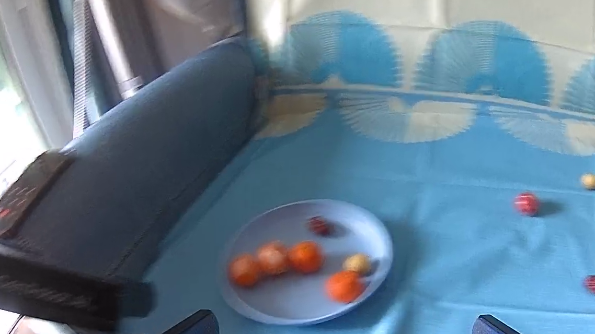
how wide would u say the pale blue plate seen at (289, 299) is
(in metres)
About 0.196 metres, judging by the image.

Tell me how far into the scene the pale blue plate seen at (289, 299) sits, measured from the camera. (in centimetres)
The camera is 41.4 centimetres from the pale blue plate seen at (289, 299).

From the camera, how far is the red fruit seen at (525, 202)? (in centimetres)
47.3 centimetres or so.

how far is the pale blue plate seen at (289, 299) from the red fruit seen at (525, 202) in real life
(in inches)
They're about 12.5 inches apart.

